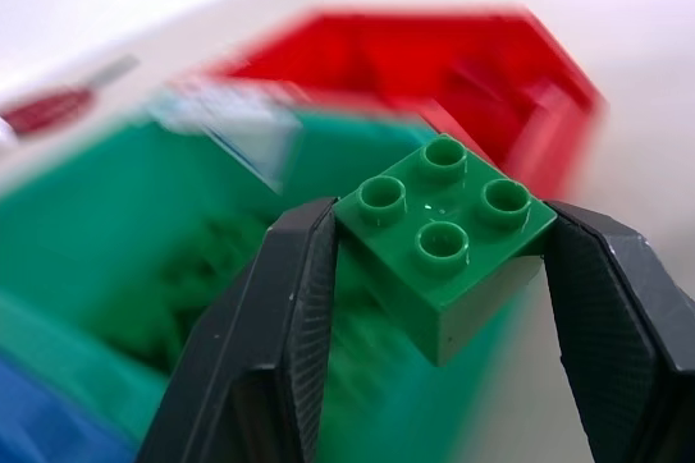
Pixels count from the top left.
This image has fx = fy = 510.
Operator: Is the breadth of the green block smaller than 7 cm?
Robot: Yes
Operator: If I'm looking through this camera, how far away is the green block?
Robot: 9.0 cm
